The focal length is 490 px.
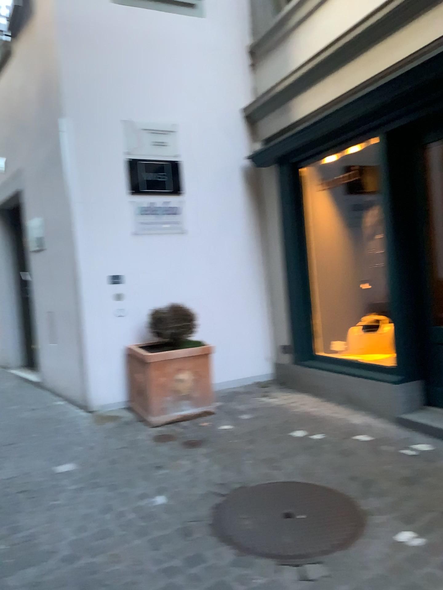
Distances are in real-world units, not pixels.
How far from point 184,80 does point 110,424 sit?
310 cm

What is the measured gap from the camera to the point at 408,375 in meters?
3.61

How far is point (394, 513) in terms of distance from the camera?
2.27 meters

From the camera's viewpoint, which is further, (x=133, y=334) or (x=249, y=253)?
(x=249, y=253)

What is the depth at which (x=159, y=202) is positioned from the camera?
4500mm

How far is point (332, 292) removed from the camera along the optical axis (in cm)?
441

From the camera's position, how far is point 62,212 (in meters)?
4.06

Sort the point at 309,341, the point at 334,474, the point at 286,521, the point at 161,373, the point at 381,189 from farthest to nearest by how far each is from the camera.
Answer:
the point at 309,341
the point at 161,373
the point at 381,189
the point at 334,474
the point at 286,521

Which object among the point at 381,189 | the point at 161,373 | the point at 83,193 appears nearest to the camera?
the point at 381,189

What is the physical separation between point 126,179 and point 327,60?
1903 mm

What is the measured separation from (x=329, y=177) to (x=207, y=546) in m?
3.58

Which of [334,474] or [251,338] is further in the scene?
[251,338]

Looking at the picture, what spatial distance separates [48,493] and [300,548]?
1.44 metres

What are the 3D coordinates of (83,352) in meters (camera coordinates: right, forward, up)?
(-1.14, 4.09, -0.53)

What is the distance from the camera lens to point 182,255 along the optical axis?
179 inches

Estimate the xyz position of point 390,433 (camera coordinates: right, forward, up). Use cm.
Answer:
(111, 322, -95)

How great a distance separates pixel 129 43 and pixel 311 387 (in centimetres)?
339

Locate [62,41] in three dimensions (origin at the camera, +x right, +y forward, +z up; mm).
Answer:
(-1317, 4098, 2059)

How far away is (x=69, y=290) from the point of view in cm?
405

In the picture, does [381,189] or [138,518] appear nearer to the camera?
[138,518]

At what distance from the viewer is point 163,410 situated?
385 centimetres

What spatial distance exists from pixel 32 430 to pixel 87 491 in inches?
49.4

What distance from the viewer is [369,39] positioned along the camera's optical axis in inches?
134
